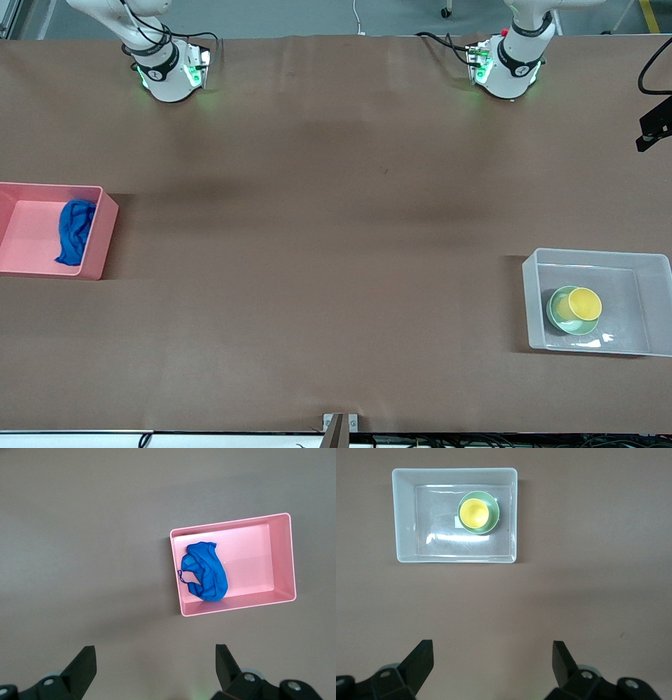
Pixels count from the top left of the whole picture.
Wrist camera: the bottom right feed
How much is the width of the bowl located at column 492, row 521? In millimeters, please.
117 millimeters

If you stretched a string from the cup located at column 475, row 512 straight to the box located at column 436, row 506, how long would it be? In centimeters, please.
15.0 centimeters

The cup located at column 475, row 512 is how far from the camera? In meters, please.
0.556 meters

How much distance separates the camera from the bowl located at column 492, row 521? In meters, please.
0.580 meters

